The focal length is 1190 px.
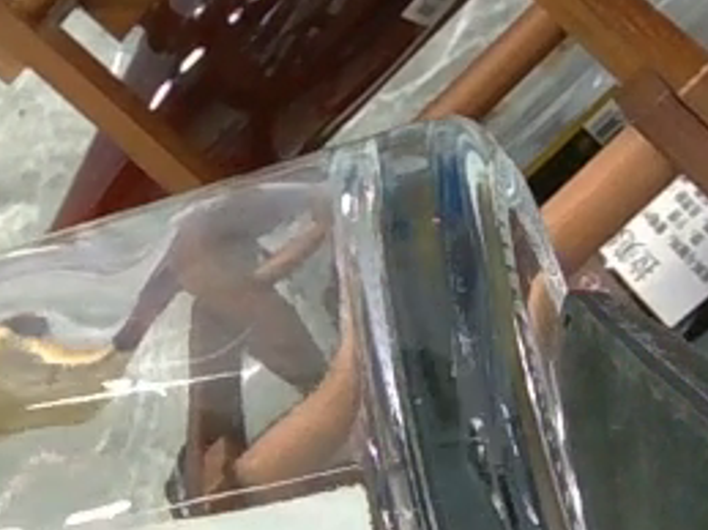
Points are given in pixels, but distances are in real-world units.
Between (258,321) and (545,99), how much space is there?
209mm

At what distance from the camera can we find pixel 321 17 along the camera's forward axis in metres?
0.346

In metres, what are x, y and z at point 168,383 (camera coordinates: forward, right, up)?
(0.169, -0.027, -0.017)

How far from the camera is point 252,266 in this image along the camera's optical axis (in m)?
0.170

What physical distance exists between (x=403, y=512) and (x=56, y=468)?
5.3 centimetres

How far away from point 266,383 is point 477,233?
3.5 centimetres

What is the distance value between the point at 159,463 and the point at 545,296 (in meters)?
0.058

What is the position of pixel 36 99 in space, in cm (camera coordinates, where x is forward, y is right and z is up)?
(63.9, -17.6, 9.1)

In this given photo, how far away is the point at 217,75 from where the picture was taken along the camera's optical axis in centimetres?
36.3

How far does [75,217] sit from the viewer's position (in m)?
0.400

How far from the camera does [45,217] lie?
61.9 cm

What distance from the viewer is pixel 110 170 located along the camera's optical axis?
15.32 inches

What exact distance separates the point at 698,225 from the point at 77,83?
16.2cm

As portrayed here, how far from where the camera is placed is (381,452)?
0.502 ft

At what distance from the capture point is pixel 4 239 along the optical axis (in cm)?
63.2

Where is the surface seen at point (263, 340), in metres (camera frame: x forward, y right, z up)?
(0.165, -0.013, -0.010)

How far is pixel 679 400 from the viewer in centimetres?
10.5
